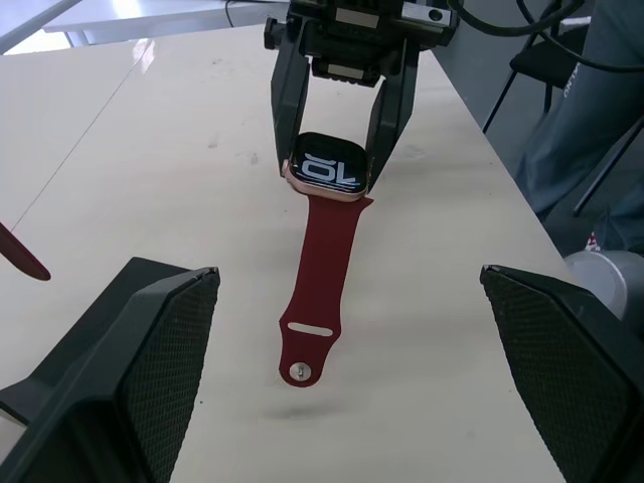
Q: I need to know if the surface at column 594, row 388 is closer than 0.028 metres to the camera.
A: nope
Q: Which one is less deep in the scene, the surface at column 579, row 381 or the surface at column 328, row 30?
A: surface at column 579, row 381
Q: What is the true 3D distance from the surface at column 183, row 355 to the surface at column 346, row 169 (meters)?
A: 0.116
Q: checking depth order, the surface at column 183, row 355 or the surface at column 346, row 169 nearer the camera?
A: surface at column 183, row 355
Q: Compare the surface at column 315, row 151 with the surface at column 63, row 322: which one is closer to the camera?
A: surface at column 315, row 151
